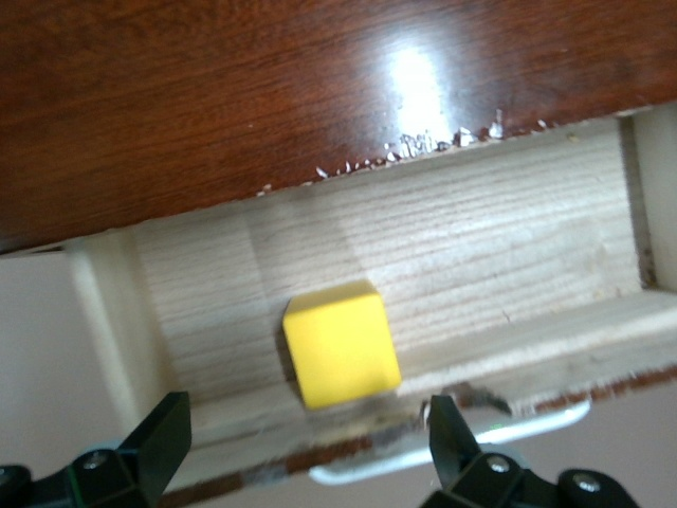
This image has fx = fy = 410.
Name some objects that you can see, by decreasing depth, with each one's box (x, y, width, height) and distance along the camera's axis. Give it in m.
- wooden drawer: [66, 106, 611, 400]; 0.246 m
- yellow cube: [283, 280, 118, 130]; 0.198 m

